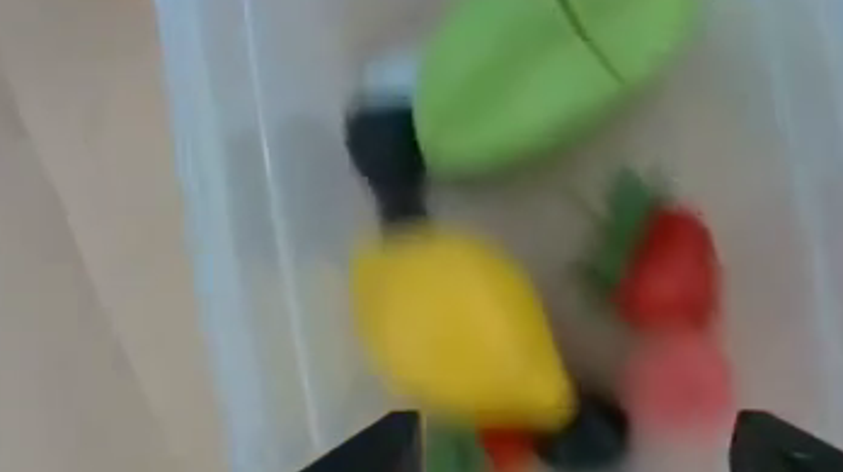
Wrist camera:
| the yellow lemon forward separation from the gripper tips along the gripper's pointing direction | 6.9 cm. |
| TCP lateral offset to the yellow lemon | 2.5 cm to the left. |
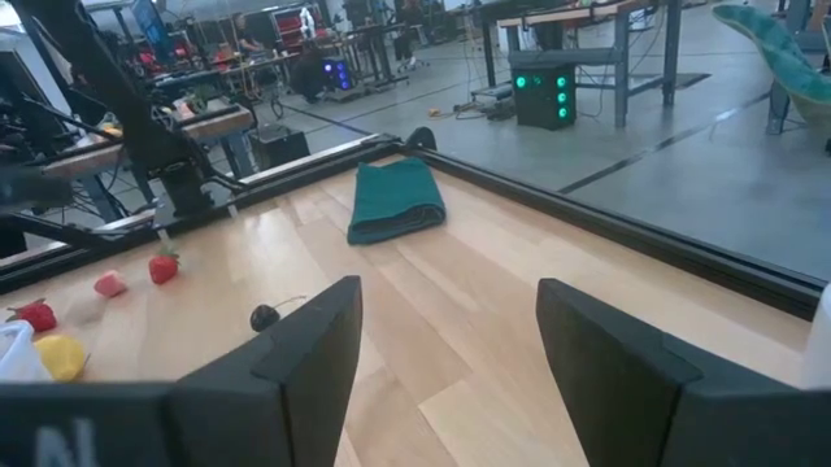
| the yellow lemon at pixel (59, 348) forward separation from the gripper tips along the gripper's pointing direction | 21.5 cm. |
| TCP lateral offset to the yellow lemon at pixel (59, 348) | 32.8 cm to the left. |
